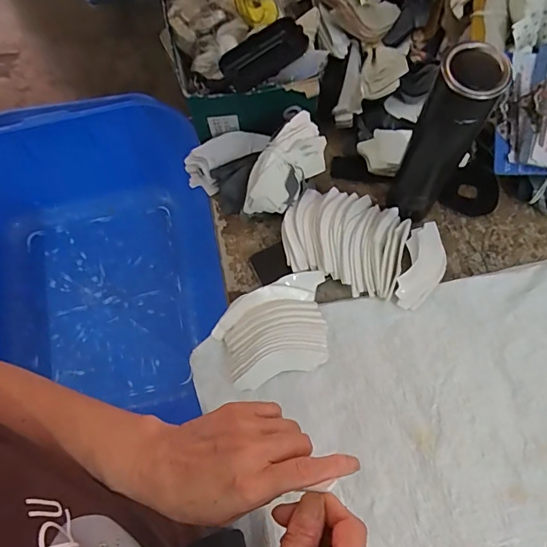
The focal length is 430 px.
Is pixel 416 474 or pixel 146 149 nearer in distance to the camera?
pixel 416 474

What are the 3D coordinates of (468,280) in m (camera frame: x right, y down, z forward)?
(0.251, 0.011, 0.542)

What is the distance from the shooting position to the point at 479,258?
1.871 feet

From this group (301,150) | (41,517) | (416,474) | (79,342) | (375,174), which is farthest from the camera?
(79,342)

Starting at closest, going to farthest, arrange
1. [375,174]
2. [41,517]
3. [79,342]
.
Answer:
[41,517] < [375,174] < [79,342]

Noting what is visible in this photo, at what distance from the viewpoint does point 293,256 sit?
1.795 ft

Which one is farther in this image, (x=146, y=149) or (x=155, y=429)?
(x=146, y=149)

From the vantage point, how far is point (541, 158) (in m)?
0.559

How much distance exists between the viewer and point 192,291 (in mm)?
833

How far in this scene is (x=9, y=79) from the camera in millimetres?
1643

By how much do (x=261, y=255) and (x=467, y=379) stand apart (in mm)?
304

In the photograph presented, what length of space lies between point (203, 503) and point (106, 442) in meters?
0.077

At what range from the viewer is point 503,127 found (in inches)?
22.16

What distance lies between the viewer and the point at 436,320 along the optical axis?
52.8 centimetres

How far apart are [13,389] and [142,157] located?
0.631 m

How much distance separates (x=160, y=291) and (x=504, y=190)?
2.014ft

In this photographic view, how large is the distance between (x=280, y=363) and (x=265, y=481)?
0.255 metres

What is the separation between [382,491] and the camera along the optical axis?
0.461m

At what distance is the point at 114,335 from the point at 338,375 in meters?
0.491

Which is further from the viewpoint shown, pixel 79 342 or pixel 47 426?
pixel 79 342

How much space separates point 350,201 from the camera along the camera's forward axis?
57.3 centimetres

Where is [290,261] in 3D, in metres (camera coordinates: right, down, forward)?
(0.022, -0.013, 0.547)

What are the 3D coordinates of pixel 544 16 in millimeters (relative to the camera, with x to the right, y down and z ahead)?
(340, -317, 556)
